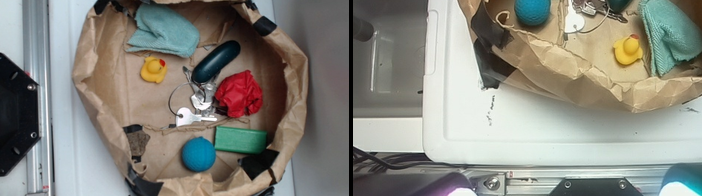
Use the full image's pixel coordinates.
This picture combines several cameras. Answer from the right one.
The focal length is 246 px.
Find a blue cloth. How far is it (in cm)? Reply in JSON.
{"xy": [670, 33], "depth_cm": 26.6}
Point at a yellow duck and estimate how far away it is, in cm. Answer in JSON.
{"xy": [629, 50], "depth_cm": 28.2}
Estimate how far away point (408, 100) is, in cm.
29.8
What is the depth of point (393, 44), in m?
0.305
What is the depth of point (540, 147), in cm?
28.7
